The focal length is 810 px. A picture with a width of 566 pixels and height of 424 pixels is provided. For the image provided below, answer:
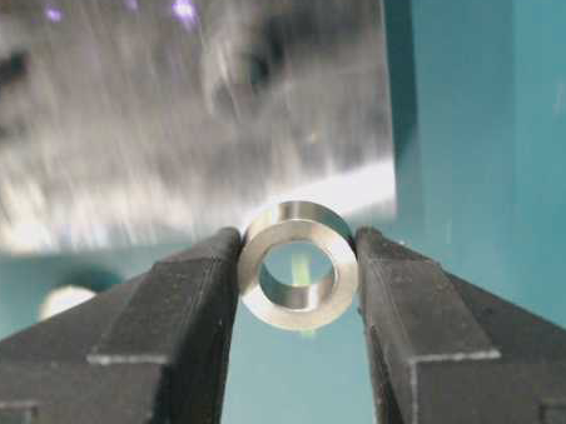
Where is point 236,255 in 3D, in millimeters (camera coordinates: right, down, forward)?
(-8, 8, 145)

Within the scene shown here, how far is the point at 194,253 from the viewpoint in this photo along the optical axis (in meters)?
0.13

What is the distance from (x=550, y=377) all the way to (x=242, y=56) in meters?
0.11

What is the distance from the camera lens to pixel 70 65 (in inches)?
8.50

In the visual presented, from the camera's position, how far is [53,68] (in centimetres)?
21.6

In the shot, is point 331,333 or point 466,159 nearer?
point 466,159

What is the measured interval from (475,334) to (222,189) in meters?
0.14

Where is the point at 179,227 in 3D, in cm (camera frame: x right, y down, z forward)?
(-2.9, 0.4, 23.0)

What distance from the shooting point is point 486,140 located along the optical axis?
0.803 feet

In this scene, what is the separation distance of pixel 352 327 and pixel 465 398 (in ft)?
0.62

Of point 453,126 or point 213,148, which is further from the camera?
point 453,126

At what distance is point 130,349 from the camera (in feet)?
0.31

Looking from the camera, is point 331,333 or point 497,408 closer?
point 497,408

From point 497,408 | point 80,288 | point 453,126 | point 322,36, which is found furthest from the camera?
point 80,288

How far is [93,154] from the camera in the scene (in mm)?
223

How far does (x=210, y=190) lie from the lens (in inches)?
8.89

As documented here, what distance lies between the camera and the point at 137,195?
227 mm

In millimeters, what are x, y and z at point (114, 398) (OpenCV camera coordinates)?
(-17, 19, 83)

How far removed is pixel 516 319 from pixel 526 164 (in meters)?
0.15

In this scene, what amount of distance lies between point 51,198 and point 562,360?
0.558ft

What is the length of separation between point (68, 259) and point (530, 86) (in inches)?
6.01

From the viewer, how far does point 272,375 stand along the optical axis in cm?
27.7

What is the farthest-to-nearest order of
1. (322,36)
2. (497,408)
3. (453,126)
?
(453,126) > (322,36) > (497,408)
